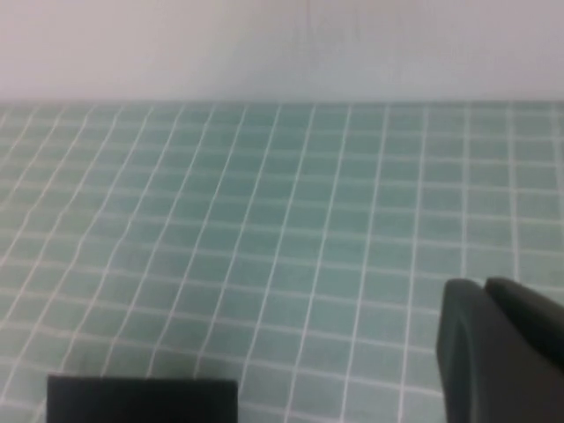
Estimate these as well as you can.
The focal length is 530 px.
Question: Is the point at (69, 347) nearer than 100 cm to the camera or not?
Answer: Yep

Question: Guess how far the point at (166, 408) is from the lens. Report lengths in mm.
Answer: Roughly 441 mm

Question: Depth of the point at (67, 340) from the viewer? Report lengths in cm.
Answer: Roughly 56.7 cm

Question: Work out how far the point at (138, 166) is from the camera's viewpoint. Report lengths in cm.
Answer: Roughly 72.6 cm

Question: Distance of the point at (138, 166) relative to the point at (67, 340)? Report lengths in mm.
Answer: Roughly 258 mm

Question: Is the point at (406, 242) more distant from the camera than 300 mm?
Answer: Yep

